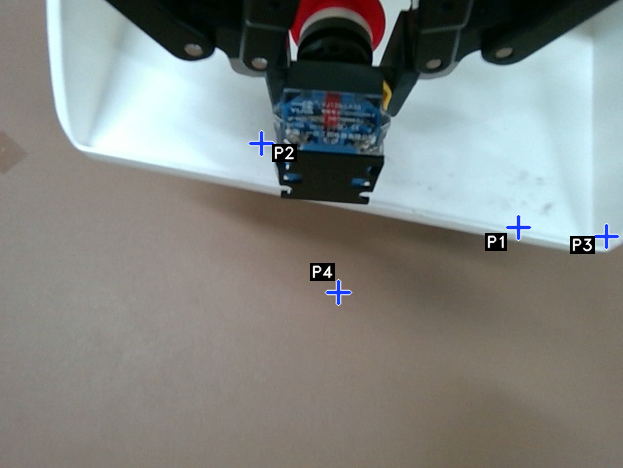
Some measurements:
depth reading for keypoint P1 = 18.7 centimetres
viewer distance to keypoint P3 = 18.2 centimetres
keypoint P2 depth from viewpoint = 19.7 centimetres
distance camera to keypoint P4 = 31.6 centimetres
